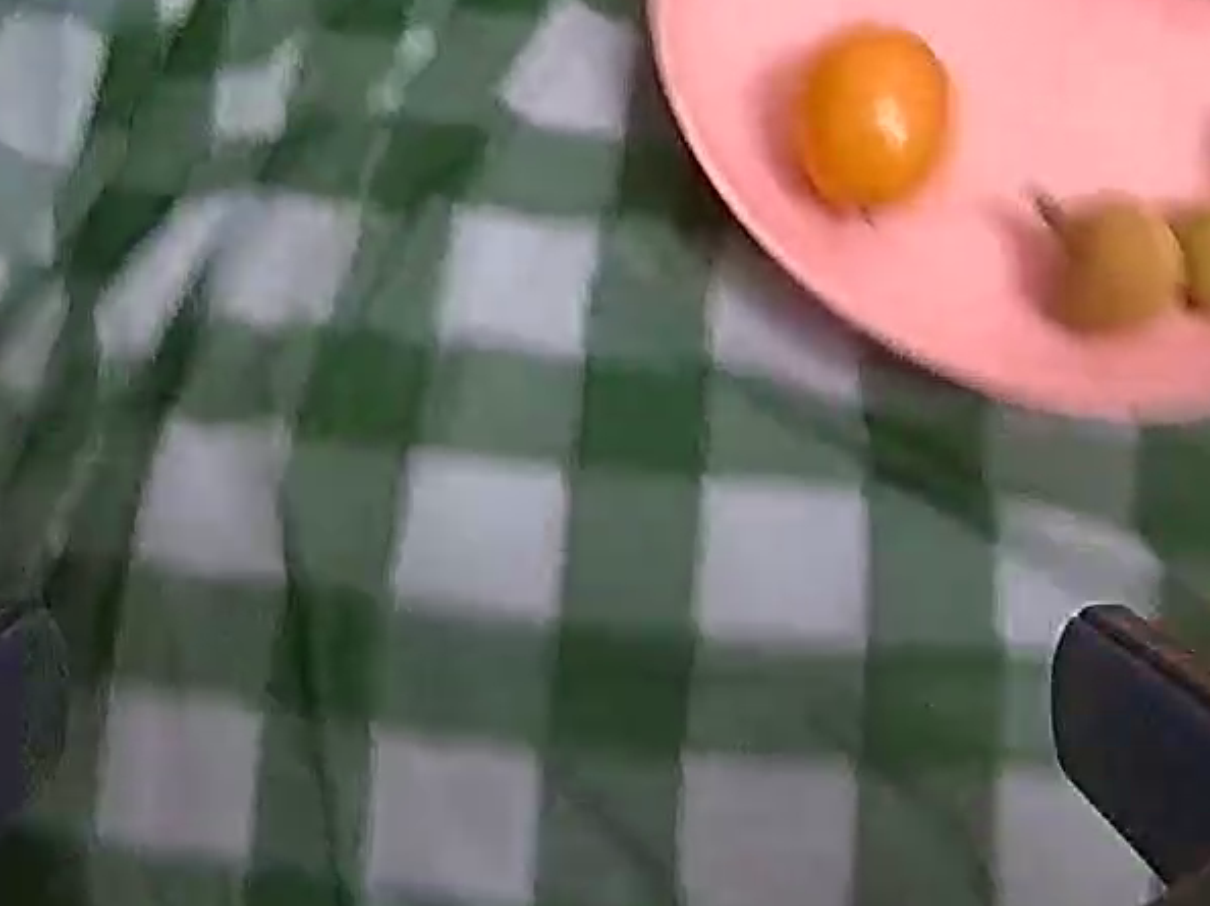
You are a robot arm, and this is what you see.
The real width of the orange at (874, 90) is roughly 3.3 cm.
The z-distance from the camera to the orange at (874, 90) is 31.5 cm.
